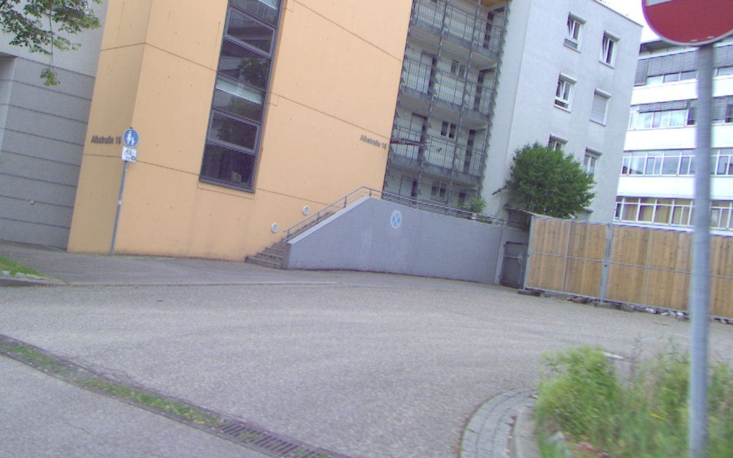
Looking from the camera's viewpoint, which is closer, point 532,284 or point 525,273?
point 532,284

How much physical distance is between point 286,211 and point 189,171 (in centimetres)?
375

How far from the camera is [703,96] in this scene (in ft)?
10.4

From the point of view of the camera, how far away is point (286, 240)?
17.9 m

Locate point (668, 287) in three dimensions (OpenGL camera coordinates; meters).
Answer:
(7.66, -1.44, -16.49)

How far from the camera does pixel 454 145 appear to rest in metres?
28.4

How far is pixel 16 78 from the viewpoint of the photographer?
15.3m

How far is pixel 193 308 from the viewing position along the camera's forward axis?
8222mm

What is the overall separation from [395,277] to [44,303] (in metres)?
12.4

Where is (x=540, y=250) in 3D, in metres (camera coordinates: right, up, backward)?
(4.87, -0.57, -17.78)

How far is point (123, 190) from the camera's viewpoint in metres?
13.5

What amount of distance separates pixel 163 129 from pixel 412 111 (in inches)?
571

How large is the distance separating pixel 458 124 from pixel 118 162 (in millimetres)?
17992

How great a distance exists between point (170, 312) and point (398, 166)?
1866 cm

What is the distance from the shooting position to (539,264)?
17.8 meters

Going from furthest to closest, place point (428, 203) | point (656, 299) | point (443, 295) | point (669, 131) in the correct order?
point (669, 131) → point (428, 203) → point (656, 299) → point (443, 295)

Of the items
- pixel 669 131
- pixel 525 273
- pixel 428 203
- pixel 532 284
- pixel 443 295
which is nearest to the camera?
pixel 443 295

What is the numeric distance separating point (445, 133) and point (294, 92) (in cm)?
1351

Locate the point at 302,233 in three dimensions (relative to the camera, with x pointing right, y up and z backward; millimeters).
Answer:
(-1967, -130, -18283)

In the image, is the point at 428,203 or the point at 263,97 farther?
the point at 428,203

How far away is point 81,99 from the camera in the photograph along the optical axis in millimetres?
16324

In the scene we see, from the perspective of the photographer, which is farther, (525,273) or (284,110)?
(525,273)

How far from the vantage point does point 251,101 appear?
55.3 feet
